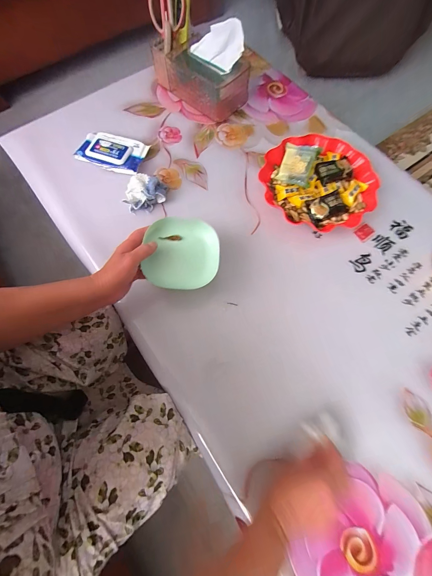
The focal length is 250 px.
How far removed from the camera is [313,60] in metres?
1.15

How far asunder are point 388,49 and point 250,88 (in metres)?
1.08

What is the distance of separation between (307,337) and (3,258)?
45.84 inches

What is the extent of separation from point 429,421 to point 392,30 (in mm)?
1613

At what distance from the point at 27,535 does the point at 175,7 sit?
35.96 inches

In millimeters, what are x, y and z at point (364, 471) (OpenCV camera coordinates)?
(228, 279, 412)

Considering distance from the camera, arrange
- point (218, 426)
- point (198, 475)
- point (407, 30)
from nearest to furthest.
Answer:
point (218, 426) → point (198, 475) → point (407, 30)

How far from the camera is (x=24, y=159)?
0.59 m

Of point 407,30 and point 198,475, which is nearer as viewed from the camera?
point 198,475

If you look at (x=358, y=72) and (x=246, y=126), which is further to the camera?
(x=358, y=72)

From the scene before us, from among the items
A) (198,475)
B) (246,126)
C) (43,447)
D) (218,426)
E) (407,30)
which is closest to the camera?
(43,447)

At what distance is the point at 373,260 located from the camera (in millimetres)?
503

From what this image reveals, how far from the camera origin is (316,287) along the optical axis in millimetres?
509

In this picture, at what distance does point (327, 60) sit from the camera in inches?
44.77

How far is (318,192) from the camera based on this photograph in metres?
0.53

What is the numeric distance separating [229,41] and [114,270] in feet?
1.83

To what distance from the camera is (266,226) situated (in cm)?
51.6

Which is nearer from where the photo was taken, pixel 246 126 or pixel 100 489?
pixel 100 489

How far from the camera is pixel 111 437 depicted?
0.39 meters

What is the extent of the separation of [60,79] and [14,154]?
3.154ft

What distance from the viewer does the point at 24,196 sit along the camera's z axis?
3.470 feet

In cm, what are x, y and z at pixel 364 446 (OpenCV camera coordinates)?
(23.7, 25.1, 42.6)

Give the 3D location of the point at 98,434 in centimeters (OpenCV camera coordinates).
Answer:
(-18.0, 22.3, 40.0)
